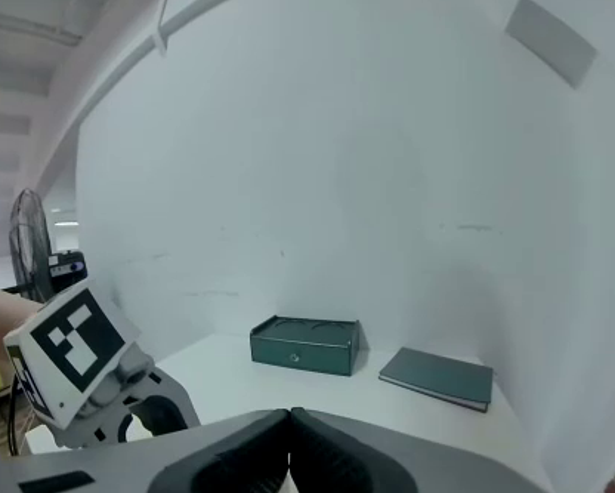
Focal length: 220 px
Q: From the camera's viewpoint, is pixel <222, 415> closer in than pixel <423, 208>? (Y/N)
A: Y
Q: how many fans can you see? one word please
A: one
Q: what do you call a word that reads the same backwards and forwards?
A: a word like that is called a palindrome.
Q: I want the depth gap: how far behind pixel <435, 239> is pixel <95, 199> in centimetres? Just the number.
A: 60
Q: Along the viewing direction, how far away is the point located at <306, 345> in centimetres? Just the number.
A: 47
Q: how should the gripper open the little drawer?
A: pinch the small knob and pull gently
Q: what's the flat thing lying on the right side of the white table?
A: a dark green book or notebook
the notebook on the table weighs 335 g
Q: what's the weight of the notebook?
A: 335 g
